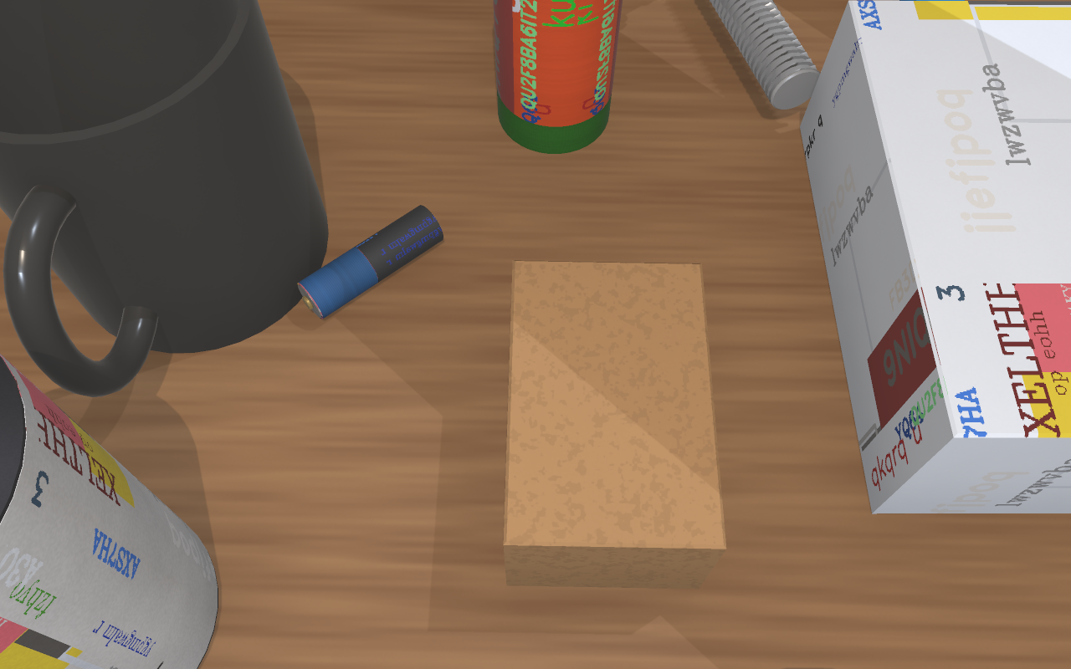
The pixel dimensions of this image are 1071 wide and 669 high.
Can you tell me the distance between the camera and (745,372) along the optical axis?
0.297 meters

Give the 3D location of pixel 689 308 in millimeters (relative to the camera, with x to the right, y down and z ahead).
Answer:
(43, -7, 258)

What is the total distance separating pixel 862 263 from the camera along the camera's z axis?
0.924 feet

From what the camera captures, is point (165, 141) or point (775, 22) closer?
point (165, 141)

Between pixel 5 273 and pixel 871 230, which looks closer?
pixel 5 273

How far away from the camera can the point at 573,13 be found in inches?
11.11

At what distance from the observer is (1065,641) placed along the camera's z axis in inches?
10.11

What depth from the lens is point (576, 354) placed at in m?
0.250

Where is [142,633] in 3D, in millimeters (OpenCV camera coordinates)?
(-91, 69, 211)

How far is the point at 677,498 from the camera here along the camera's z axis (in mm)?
231

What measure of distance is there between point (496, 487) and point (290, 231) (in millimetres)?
102

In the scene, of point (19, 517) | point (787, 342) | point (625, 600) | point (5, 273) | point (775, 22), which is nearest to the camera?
point (19, 517)

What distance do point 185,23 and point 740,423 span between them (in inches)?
8.41

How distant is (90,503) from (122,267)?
93 mm

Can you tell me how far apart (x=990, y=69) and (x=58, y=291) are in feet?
1.014

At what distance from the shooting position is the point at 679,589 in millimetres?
263

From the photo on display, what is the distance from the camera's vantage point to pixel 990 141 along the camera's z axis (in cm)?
26.5
